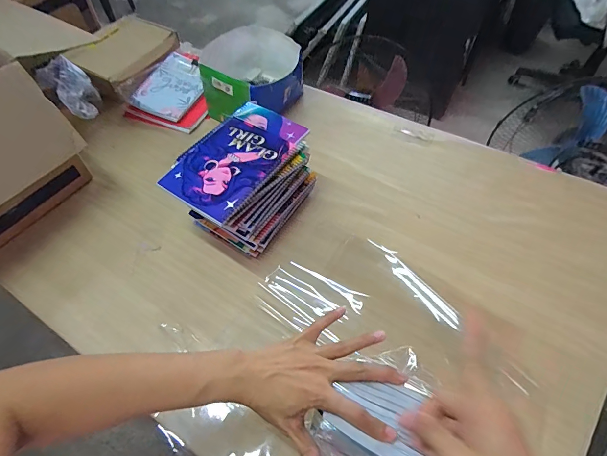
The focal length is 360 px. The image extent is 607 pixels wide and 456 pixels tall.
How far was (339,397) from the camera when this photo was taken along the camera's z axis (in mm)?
349

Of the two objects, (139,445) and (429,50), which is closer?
(139,445)

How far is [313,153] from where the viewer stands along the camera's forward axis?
2.645 ft

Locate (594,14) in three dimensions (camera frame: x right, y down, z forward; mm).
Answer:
(1519, -1119, 2036)

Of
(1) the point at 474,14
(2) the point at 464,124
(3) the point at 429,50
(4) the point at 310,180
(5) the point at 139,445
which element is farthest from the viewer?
(2) the point at 464,124

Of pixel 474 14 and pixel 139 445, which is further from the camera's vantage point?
pixel 474 14

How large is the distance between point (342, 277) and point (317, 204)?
6.45 inches

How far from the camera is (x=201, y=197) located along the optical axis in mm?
567

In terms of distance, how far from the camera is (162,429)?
53.3cm

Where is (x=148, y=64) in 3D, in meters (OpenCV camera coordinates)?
(-0.473, -0.496, 1.053)

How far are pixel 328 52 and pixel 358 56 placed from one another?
0.22 m

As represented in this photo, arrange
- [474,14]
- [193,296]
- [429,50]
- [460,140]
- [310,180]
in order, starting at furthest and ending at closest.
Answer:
[429,50] → [474,14] → [460,140] → [310,180] → [193,296]

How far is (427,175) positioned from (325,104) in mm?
346

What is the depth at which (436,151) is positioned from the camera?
87.1cm

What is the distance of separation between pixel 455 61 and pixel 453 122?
1.537 feet

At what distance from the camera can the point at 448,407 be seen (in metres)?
0.30

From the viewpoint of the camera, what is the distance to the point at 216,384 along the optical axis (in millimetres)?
338

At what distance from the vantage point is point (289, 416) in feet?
1.14

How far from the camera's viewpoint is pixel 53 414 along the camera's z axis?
28.4cm

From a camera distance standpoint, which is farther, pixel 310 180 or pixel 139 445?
pixel 139 445

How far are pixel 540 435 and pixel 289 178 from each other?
21.17 inches

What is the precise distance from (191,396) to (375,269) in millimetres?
439

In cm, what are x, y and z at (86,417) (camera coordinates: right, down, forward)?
(-19.1, 16.6, 29.9)
